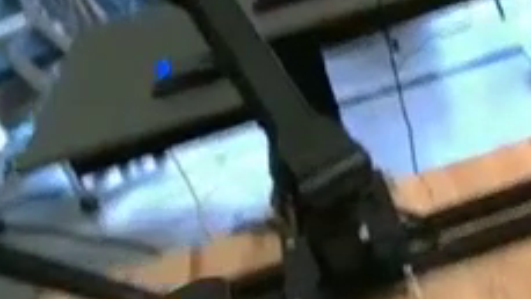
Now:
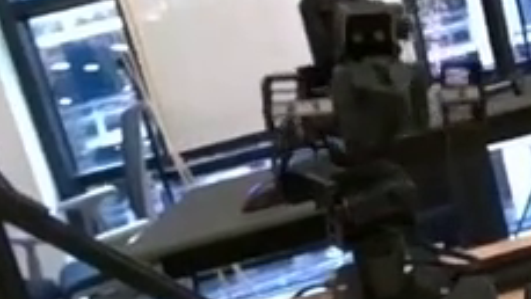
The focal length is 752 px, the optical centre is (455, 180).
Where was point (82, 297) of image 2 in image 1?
out of view
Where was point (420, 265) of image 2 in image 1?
[377, 229]
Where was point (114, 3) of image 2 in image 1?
out of view
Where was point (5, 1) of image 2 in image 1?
out of view
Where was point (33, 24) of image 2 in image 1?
out of view
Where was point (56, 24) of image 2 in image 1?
out of view
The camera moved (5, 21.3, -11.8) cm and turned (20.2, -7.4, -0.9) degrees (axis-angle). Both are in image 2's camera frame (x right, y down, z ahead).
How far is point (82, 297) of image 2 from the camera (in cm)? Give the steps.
Same point in image 1: out of view, so can't triangulate
Depth by eye ≈ 298.1 cm
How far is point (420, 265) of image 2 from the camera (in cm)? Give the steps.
Same point in image 1: (377, 229)
Lens distortion: small
Corrected for the turn = (377, 229) rotated by (-20.2, 7.4, 0.9) degrees = (470, 512)
Disparity in y = 512 − 265 = 247 px
Pixels from centre = 512 − 180 = 332 px
Depth = (focal length × move down − pixels from centre × move ahead) ÷ disparity = (752 × 21.3 − 332 × (-11.8)) ÷ 247 = (16017.6 − (-3917.6)) ÷ 247 = 19935.2 ÷ 247 = 80.7 cm
